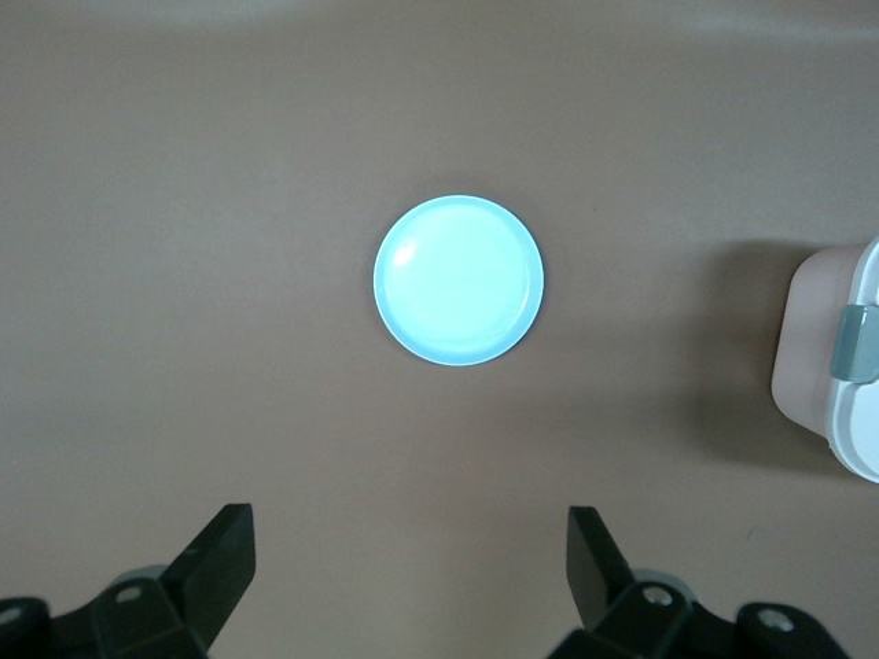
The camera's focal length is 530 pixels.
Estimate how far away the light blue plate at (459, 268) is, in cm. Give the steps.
Real size ~ 18.5 cm
Edge pixels: (382, 318), (533, 242)
Size in the image = sqrt((533 - 382)**2 + (318 - 242)**2) = 169 px
Depth = focal length * real size / size in the image = 530 * 18.5 / 169 = 58.0 cm
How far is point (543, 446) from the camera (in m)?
0.616
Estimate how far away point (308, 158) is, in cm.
58.9
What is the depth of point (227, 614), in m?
0.131
